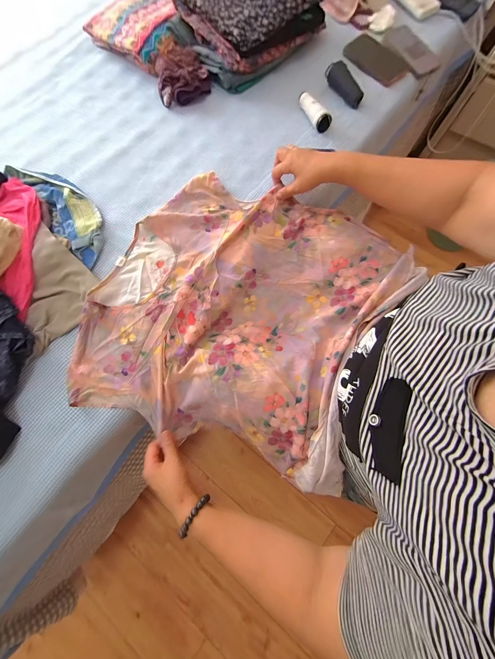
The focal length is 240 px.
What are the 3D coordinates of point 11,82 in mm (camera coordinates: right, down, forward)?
(-616, -643, 614)

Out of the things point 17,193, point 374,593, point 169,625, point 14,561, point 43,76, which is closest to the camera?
point 374,593

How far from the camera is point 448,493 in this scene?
0.179m

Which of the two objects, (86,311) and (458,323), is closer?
(458,323)

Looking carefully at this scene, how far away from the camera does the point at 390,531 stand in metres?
0.211

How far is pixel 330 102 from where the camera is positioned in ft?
1.911

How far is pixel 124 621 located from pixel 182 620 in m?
0.185

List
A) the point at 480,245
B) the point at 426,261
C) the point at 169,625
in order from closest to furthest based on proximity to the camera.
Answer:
the point at 480,245
the point at 169,625
the point at 426,261

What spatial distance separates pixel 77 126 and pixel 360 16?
812mm

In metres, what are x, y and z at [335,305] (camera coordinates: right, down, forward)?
(0.185, -0.051, 0.493)

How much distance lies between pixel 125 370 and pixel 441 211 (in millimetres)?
572

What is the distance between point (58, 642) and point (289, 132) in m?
1.617

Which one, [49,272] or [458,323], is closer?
[458,323]

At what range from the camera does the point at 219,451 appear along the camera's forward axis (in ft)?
2.788

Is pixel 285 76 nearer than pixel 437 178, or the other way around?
pixel 437 178

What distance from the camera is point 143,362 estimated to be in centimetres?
42.1

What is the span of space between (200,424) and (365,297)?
1.333ft

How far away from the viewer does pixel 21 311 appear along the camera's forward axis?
42.1 centimetres

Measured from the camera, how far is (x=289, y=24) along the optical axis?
556mm

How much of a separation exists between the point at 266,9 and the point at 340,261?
612mm

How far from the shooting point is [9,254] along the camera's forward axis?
41.6 cm

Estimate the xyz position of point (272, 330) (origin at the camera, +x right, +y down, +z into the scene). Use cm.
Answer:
(5.2, 0.1, 49.1)

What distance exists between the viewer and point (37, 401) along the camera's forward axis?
421mm
